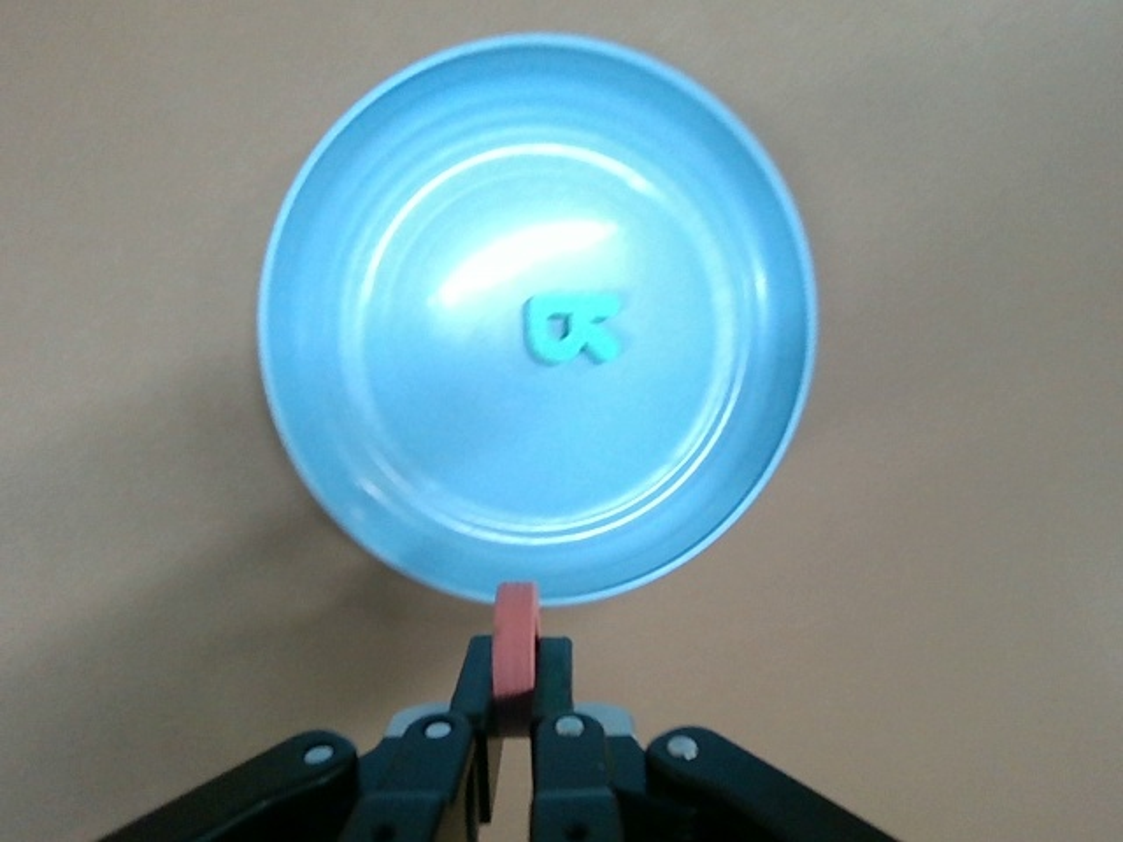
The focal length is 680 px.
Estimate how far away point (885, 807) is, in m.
0.331
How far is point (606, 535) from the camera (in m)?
0.267
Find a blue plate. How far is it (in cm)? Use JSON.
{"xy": [536, 320], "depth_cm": 24.9}
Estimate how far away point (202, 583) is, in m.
0.249
